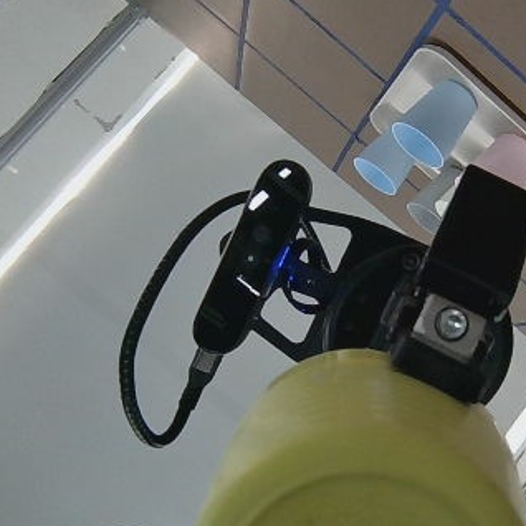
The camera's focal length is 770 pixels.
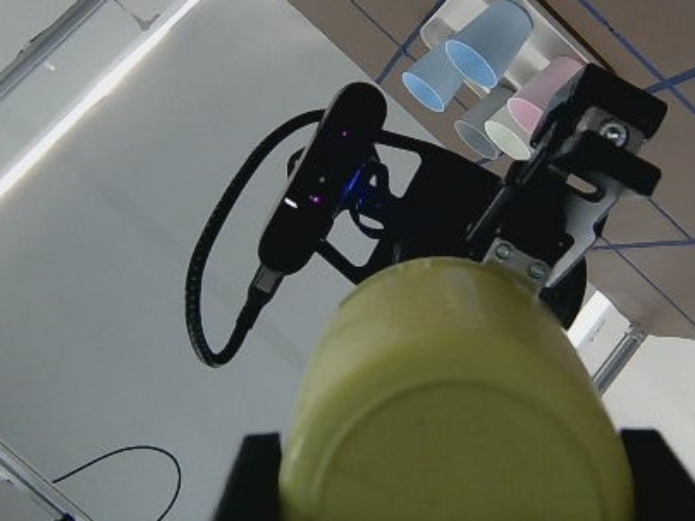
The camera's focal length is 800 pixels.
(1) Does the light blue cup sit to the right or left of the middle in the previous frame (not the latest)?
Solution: right
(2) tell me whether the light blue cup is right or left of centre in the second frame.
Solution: right
